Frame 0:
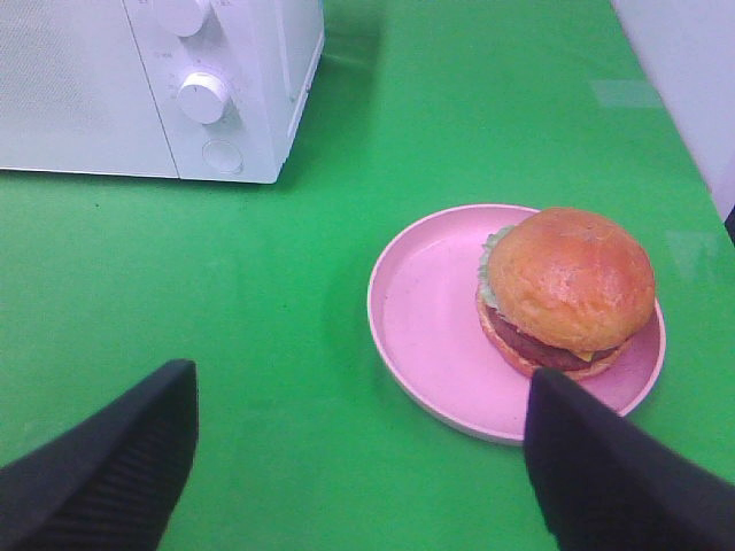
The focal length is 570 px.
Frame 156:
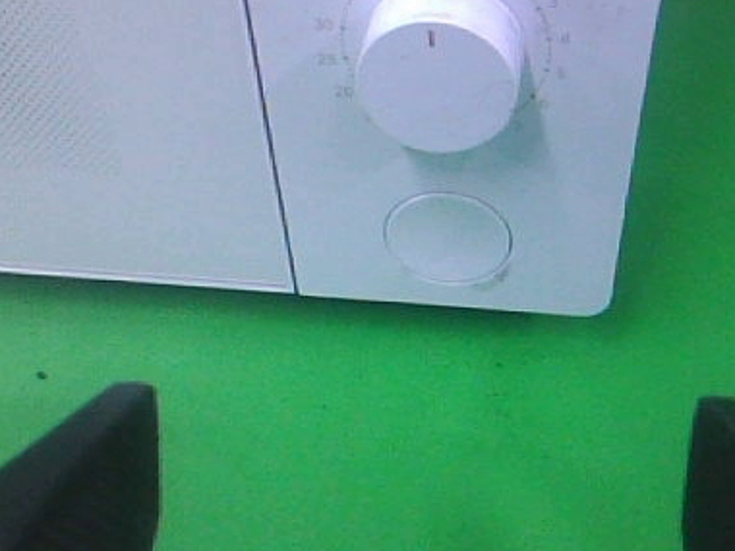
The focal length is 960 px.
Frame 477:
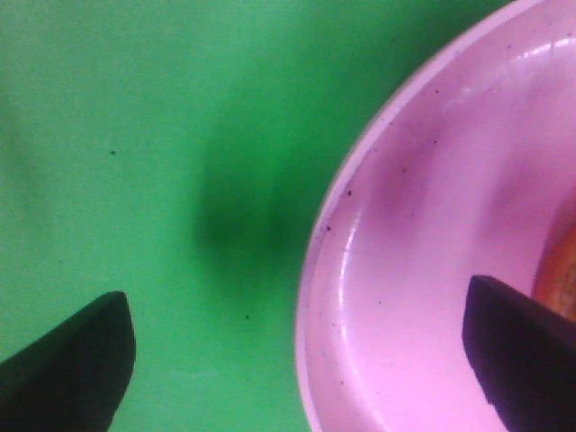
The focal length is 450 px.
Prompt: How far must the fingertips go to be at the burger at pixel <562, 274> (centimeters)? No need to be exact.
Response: 10 centimetres.

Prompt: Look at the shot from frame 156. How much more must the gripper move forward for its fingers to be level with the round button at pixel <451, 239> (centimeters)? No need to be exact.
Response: 14 centimetres.

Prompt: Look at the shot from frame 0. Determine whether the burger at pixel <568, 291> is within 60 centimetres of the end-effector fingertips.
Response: Yep.

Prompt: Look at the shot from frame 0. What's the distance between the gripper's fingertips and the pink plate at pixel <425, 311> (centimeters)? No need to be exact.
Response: 33 centimetres.

